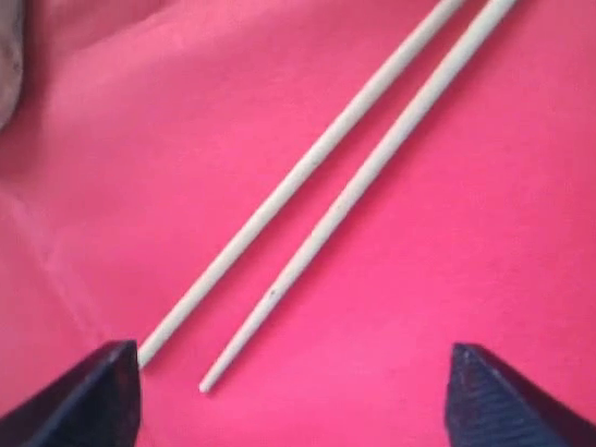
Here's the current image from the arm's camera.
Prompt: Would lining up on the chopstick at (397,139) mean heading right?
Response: Yes

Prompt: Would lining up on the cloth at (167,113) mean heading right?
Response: No

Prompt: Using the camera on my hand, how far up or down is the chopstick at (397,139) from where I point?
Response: Up: 36 millimeters

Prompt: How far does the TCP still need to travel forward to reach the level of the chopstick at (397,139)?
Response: Roughly 98 millimeters

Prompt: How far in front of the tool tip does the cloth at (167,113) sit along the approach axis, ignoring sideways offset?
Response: Roughly 116 millimeters

